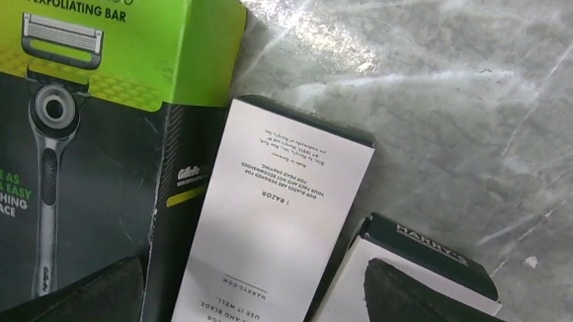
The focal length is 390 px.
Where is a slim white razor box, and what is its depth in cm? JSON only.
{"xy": [288, 172], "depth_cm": 14.7}
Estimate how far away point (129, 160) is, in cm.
14.1
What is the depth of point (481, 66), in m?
0.152
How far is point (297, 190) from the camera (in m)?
0.148
